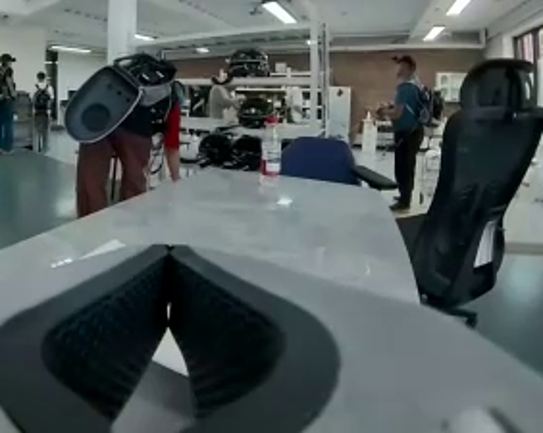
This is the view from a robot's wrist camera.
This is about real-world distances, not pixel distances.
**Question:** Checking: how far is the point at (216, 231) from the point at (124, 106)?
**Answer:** approx 91.0 cm

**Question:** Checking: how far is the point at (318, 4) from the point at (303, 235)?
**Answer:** approx 451.5 cm

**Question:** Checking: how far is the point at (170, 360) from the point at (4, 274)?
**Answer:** approx 34.5 cm

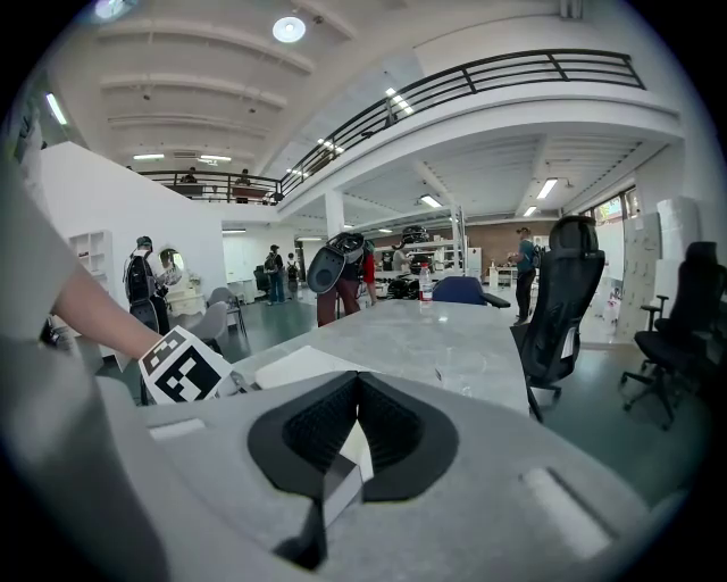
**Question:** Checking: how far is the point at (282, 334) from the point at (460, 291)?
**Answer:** approx 248.4 cm

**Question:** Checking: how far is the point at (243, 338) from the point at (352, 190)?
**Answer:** approx 358.2 cm

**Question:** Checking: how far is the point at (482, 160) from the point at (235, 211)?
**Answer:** approx 555.7 cm

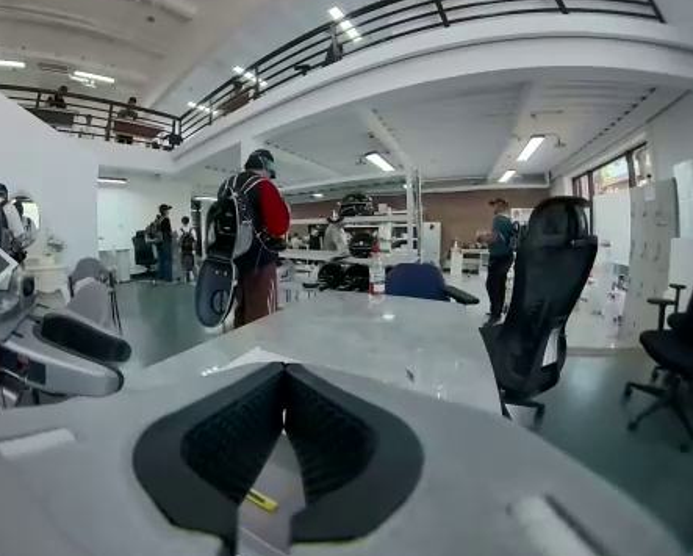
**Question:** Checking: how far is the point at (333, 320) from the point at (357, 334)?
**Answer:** approx 12.9 cm

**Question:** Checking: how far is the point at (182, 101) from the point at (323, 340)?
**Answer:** approx 675.2 cm

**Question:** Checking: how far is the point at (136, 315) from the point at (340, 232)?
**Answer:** approx 300.3 cm

